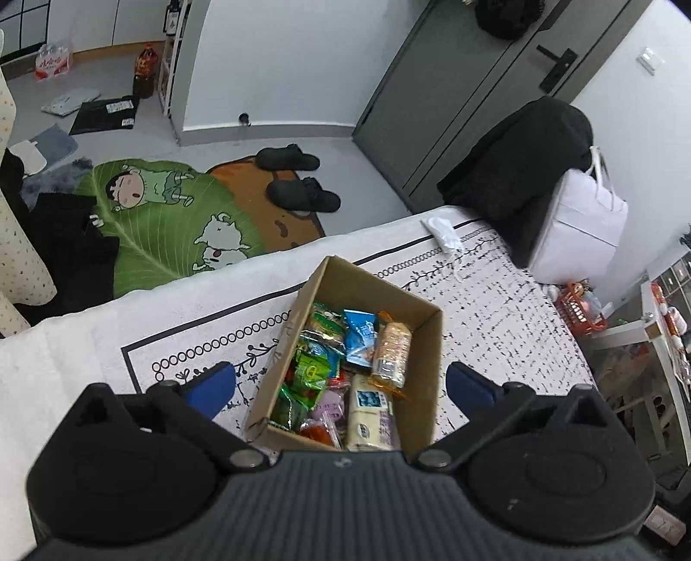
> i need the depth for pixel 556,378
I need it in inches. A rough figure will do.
21 in
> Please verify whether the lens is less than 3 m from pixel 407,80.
Yep
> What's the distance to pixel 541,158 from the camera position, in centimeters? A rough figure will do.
55 cm
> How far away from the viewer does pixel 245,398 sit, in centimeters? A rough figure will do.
32 cm
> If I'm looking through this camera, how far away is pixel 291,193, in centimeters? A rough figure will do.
109 cm
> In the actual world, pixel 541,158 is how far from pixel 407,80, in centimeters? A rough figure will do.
98 cm
